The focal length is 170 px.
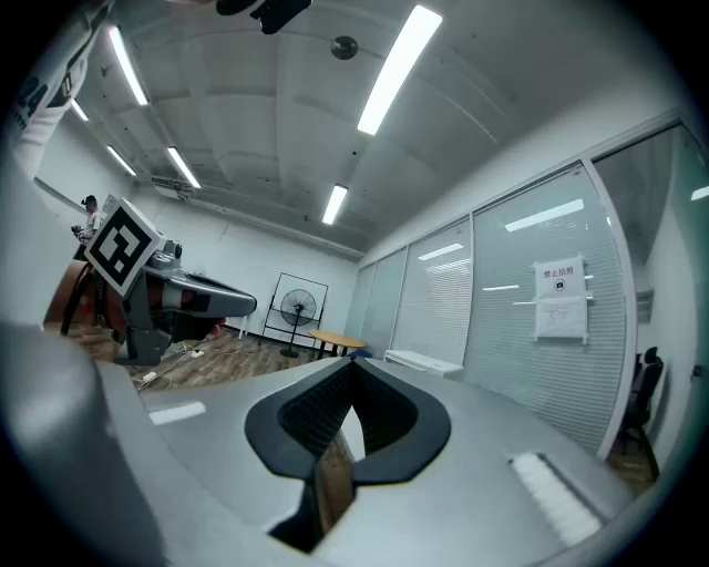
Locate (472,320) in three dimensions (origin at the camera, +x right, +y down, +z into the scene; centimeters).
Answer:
(92.1, 35.0, 113.9)

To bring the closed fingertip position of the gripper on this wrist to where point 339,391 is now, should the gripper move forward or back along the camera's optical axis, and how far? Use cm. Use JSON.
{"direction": "back", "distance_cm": 2.0}

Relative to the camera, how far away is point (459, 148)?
1698mm

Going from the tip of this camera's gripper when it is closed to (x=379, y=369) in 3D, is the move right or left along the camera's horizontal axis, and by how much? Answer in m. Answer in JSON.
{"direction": "right", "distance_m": 0.020}

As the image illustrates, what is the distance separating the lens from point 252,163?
286.4cm

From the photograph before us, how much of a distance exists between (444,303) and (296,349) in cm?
334.6

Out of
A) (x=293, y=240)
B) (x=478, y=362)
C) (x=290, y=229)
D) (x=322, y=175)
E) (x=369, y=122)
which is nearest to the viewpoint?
(x=478, y=362)

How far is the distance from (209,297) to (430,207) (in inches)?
98.59

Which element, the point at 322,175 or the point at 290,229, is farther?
the point at 290,229

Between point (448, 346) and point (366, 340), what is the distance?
1679 mm

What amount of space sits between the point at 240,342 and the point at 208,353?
96.9 cm

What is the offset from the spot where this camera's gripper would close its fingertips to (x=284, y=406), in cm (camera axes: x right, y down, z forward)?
(-2.0, -0.4, -5.6)

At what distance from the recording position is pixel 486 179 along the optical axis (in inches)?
49.11

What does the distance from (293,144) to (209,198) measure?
10.307 feet

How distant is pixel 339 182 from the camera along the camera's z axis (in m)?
3.155

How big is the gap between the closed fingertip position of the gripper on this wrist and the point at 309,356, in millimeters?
3767

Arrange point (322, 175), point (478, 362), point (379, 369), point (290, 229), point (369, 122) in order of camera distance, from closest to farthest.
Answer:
point (379, 369) < point (478, 362) < point (369, 122) < point (322, 175) < point (290, 229)

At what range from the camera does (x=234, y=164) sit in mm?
2872

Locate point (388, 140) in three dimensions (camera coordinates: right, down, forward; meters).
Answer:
(0.470, -2.011, 2.019)

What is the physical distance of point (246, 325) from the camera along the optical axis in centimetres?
334.1

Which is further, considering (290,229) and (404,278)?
(290,229)

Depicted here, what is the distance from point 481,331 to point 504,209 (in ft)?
3.314

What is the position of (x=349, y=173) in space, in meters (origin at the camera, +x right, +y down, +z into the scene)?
(-0.131, -1.978, 2.881)

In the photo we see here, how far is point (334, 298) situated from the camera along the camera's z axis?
13.488ft

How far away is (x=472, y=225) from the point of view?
4.443 feet

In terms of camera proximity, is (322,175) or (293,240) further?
(293,240)

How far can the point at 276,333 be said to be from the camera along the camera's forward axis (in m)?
3.478
